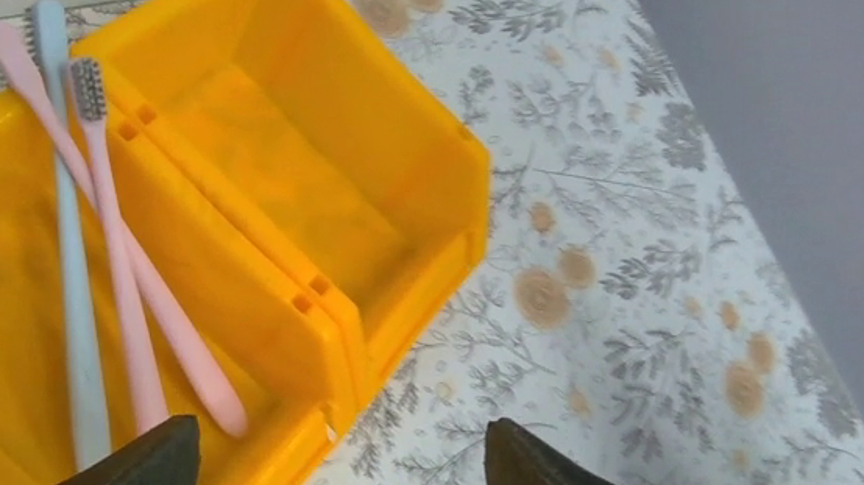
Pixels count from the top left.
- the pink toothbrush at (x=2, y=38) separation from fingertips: 17 centimeters
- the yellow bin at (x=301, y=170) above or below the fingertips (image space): above
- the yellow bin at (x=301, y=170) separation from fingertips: 24 centimeters
